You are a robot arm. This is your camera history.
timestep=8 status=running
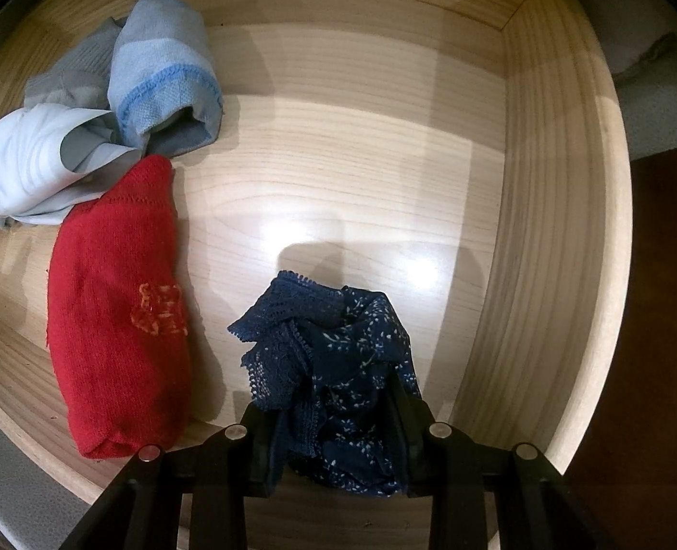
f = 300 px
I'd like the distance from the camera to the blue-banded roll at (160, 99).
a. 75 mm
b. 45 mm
a. 75 mm
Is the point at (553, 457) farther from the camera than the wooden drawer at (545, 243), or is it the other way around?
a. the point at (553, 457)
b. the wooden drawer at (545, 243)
b. the wooden drawer at (545, 243)
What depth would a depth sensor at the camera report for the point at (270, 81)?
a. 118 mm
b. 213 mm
a. 118 mm
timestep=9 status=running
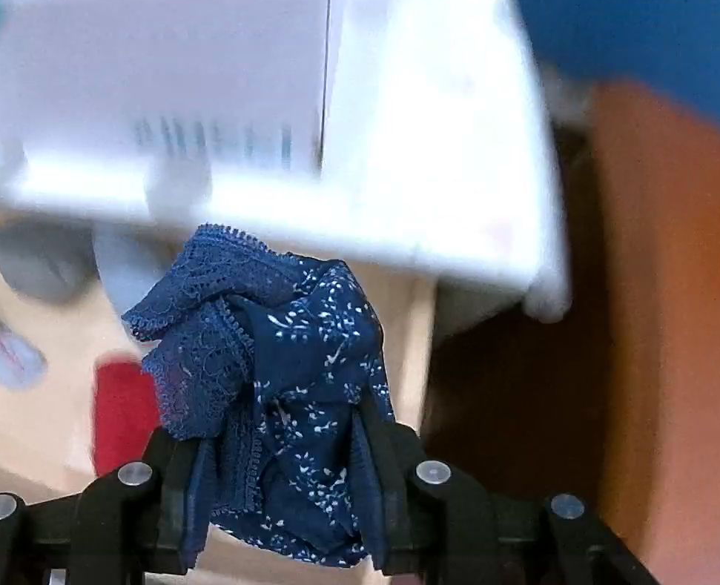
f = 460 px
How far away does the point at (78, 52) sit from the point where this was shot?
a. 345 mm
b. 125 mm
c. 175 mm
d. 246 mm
b. 125 mm
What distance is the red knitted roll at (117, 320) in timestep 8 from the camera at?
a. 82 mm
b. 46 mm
a. 82 mm
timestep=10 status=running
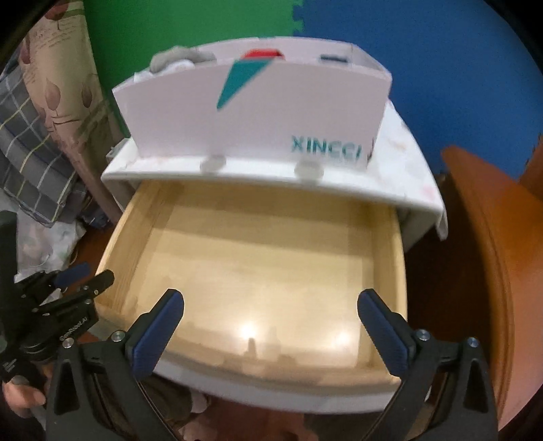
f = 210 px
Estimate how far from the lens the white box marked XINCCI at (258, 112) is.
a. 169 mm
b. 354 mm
a. 169 mm
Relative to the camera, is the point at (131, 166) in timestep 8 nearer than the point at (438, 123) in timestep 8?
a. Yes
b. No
a. Yes
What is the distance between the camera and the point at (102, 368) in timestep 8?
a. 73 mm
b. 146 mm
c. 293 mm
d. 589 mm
a. 73 mm
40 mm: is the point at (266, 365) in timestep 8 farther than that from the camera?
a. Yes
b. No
a. Yes
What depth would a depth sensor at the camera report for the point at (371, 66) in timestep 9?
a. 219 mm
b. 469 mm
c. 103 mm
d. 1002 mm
a. 219 mm
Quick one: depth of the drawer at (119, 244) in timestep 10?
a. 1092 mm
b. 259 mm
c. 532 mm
b. 259 mm
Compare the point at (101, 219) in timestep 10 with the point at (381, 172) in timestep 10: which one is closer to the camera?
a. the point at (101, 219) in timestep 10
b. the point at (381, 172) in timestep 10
b. the point at (381, 172) in timestep 10
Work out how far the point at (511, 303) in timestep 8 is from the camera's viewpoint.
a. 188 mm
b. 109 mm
b. 109 mm
